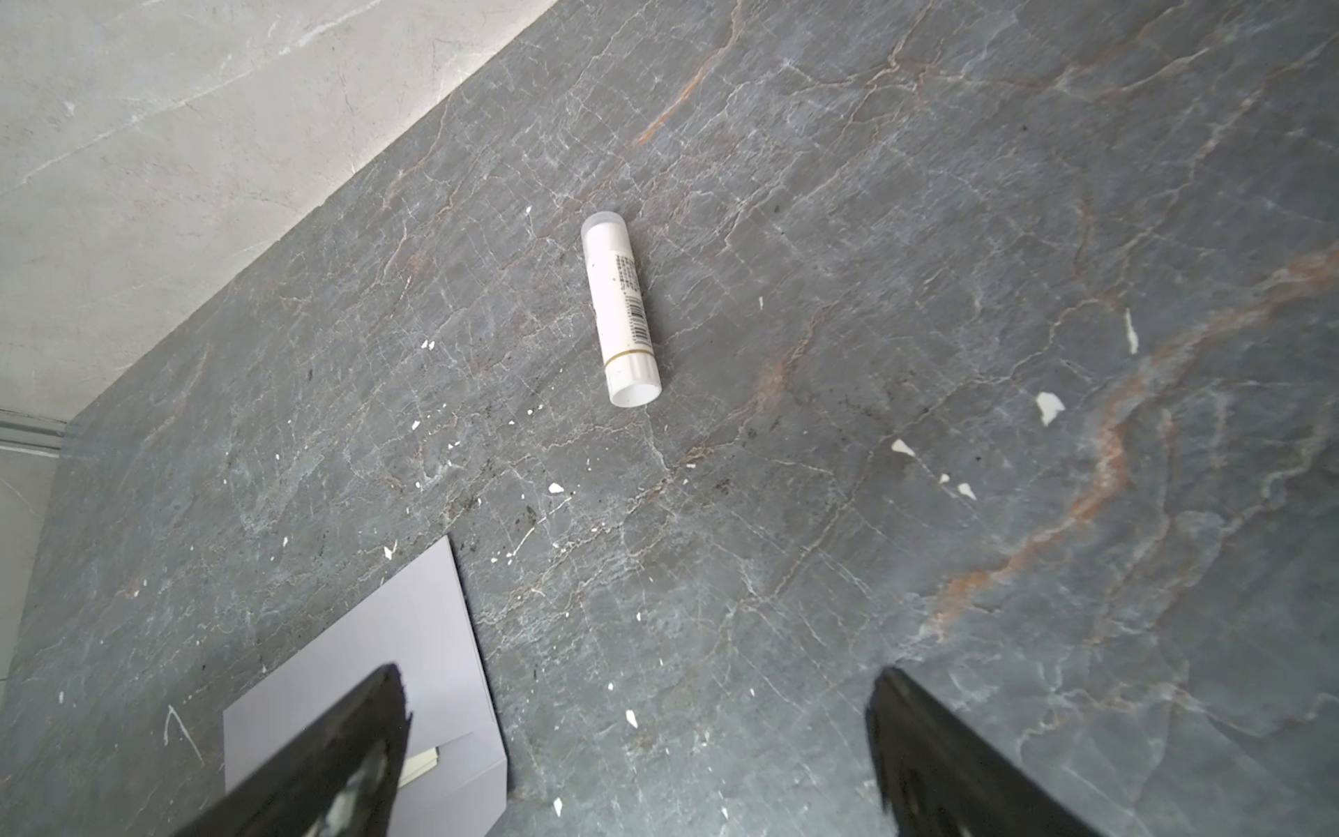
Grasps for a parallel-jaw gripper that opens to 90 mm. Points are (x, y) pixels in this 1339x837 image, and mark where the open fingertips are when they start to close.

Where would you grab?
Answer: [[593, 329], [667, 293]]

